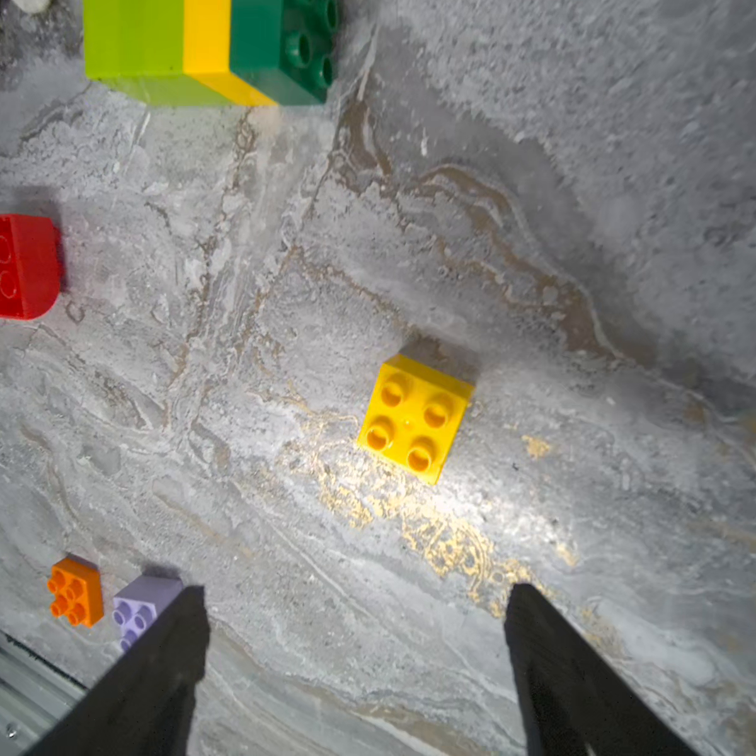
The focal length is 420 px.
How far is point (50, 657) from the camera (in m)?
0.304
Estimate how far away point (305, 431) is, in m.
0.188
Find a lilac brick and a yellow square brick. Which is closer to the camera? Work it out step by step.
Lilac brick: pixel (147, 594), depth ≈ 22.7 cm
Yellow square brick: pixel (419, 400), depth ≈ 14.4 cm
Compare the depths: 14.4 < 22.7
Answer: yellow square brick
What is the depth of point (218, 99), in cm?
16.6
